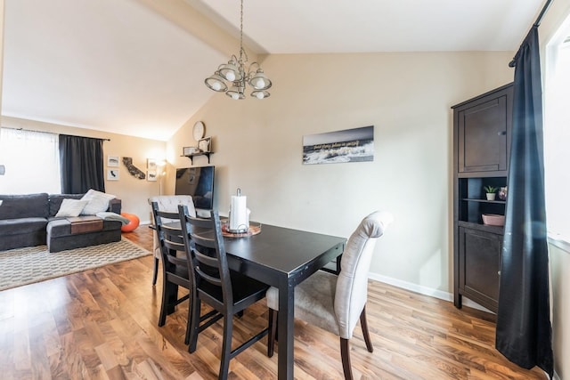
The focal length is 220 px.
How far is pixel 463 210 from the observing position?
204 centimetres

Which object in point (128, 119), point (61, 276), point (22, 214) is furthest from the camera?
point (128, 119)

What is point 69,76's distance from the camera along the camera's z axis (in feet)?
11.0

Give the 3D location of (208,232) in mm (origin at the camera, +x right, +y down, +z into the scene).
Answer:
(-627, 352, 1820)

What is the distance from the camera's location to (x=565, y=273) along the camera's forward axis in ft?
4.10

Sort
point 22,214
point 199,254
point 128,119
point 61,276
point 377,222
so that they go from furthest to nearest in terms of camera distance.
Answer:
point 128,119
point 22,214
point 61,276
point 199,254
point 377,222

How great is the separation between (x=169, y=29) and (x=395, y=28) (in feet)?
9.11

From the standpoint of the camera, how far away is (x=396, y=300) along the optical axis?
2178 mm

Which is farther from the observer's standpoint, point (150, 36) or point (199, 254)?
point (150, 36)

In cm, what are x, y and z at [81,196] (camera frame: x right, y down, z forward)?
(-409, 13, 444)

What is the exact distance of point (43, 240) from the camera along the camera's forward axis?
3713mm

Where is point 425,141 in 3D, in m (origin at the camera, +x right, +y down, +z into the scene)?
(1.43, -0.50, 2.25)

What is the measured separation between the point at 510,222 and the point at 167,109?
5445mm

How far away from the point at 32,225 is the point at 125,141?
97.3 inches

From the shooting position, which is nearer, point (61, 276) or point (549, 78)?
point (549, 78)

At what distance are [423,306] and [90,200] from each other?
217 inches

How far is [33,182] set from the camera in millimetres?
4289

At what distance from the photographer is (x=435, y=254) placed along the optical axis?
224cm

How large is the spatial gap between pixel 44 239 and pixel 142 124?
2800 millimetres

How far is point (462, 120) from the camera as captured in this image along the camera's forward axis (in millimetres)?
1969

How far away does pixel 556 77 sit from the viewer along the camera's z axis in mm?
1474

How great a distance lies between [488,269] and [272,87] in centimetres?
335

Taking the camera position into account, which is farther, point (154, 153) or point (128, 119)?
point (154, 153)
